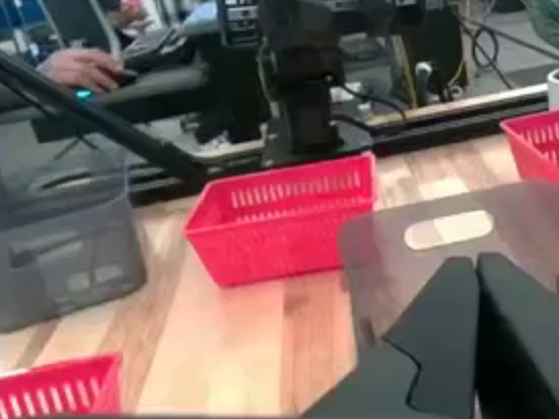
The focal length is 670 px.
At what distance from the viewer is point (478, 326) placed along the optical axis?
84 mm

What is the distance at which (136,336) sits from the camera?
1.689ft

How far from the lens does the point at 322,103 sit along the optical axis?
73.4 centimetres

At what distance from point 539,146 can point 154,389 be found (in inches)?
14.78

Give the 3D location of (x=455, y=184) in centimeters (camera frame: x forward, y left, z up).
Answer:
(62.8, -17.1, 2.3)

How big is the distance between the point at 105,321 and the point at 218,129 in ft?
2.303

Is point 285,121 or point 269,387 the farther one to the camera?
point 285,121

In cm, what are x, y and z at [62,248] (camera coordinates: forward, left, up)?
(55.2, 16.1, -2.9)

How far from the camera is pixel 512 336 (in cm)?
7.5

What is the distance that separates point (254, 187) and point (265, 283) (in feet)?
0.325

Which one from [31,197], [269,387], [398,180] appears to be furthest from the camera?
[31,197]

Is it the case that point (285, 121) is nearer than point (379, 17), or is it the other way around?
point (379, 17)

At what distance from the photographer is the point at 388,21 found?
1.835ft

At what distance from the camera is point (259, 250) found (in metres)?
0.526

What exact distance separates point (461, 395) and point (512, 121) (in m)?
0.551

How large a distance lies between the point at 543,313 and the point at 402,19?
546 millimetres

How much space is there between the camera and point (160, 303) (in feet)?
1.815

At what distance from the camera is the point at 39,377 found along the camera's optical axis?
37.3 cm

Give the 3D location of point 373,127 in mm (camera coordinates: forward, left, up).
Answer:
(787, -114, 98)

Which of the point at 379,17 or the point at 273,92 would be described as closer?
the point at 379,17

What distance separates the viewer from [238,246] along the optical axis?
20.68 inches

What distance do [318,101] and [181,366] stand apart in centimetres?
36.6

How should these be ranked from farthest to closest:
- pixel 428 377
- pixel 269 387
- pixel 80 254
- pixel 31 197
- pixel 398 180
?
pixel 31 197, pixel 398 180, pixel 80 254, pixel 269 387, pixel 428 377
